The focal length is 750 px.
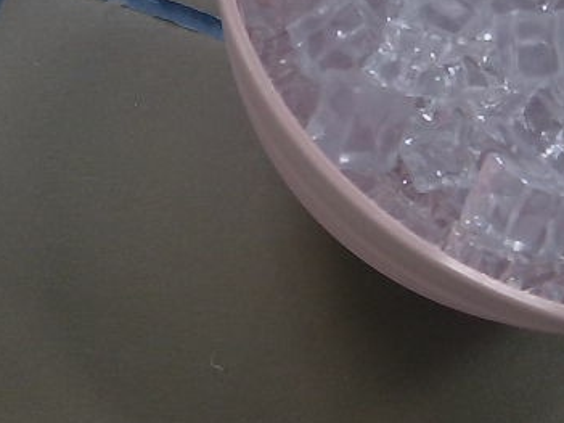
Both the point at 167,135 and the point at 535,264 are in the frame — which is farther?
the point at 167,135

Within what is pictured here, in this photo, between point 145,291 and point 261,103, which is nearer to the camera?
point 261,103

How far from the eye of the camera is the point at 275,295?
0.836ft

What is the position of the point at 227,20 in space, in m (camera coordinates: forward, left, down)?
(0.179, 0.013, -0.047)

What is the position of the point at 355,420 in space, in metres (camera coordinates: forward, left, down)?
(0.246, -0.023, 0.066)

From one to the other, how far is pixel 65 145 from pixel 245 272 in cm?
7.7

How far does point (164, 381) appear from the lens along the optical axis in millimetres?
239

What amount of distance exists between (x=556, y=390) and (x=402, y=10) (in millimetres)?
138

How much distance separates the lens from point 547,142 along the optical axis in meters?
0.223

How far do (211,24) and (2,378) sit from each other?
0.147m

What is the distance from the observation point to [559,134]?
8.77 inches

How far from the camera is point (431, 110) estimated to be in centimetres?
21.9

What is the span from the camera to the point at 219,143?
10.61 inches

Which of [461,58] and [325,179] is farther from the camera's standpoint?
[461,58]

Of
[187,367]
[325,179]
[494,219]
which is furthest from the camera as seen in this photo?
[187,367]

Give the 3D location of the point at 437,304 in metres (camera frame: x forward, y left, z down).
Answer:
(0.264, -0.054, 0.032)

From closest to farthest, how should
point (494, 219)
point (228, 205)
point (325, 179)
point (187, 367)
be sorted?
point (325, 179) → point (494, 219) → point (187, 367) → point (228, 205)

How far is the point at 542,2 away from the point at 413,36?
0.049 meters

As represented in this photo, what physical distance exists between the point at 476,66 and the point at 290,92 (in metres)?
0.056

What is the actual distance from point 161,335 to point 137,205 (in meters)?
0.045

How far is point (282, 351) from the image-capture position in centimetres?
24.9

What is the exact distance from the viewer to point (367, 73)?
218 mm

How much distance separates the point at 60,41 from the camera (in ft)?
0.891
